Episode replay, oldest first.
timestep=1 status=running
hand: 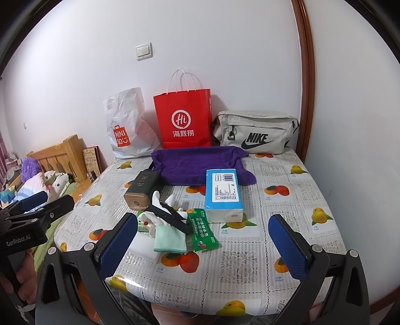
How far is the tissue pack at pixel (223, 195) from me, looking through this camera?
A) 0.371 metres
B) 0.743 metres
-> A)
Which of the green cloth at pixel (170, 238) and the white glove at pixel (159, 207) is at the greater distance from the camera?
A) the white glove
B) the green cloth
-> A)
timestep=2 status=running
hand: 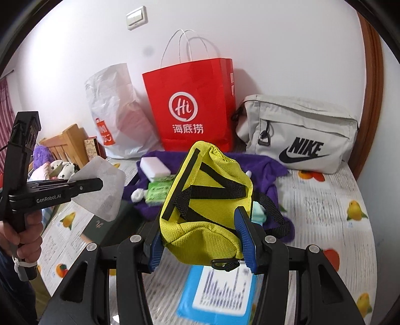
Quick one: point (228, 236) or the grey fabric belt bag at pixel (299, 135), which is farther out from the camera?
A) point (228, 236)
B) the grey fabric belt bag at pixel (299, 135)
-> B)
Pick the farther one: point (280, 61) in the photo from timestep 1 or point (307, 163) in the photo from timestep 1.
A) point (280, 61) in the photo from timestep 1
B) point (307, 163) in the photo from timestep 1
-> B)
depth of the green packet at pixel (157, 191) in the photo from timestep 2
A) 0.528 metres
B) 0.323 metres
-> B)
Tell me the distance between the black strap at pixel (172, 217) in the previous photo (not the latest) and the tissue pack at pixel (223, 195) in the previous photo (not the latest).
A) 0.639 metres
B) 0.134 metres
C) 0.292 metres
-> B)
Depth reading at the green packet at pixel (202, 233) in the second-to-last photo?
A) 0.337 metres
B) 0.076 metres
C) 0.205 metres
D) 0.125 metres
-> A)
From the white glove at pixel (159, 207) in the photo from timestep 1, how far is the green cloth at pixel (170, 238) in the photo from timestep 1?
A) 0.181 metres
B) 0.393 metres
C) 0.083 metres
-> C)
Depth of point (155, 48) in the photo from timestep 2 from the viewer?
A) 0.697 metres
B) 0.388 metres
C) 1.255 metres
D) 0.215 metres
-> B)
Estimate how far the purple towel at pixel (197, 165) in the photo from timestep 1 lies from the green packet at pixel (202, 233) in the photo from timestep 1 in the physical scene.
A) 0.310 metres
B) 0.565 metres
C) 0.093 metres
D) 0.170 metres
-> A)
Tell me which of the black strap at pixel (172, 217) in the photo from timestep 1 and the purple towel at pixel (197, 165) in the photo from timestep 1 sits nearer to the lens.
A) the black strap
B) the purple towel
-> A)
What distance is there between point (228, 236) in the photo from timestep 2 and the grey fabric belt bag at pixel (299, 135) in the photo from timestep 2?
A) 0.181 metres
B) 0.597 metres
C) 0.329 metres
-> C)
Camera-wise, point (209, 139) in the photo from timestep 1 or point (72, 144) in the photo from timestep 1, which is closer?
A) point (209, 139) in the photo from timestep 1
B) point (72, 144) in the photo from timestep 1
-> A)
